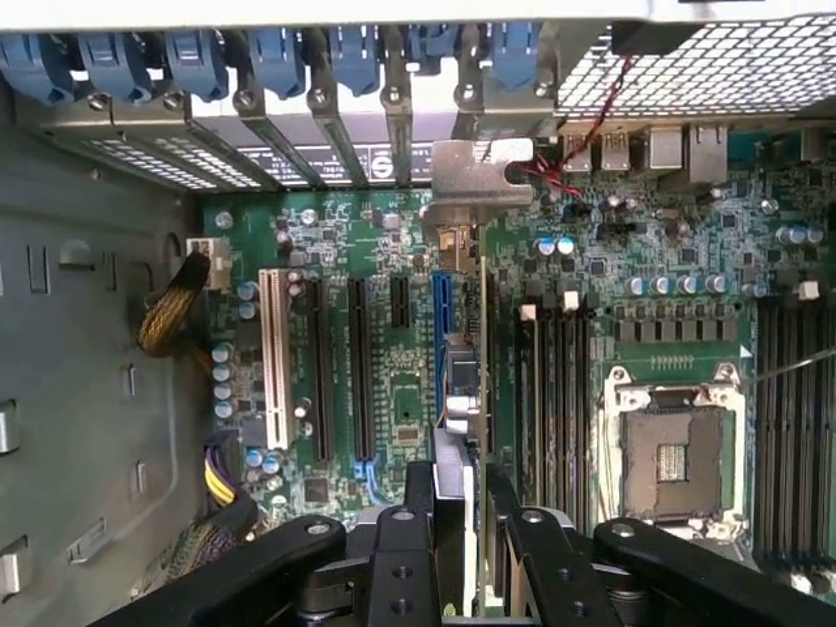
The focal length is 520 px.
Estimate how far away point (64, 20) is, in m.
0.10
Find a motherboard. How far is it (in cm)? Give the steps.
Position in the image: (643, 301)
Edge pixels: (213, 355), (803, 355)
Apparent span = 803 - 213 = 590 px
True span: about 29.4 cm
Distance from the camera = focal length * true span / apparent span = 520 * 29.4 / 590 = 25.9 cm
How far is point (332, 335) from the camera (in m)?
0.26
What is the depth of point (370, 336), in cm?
25.5
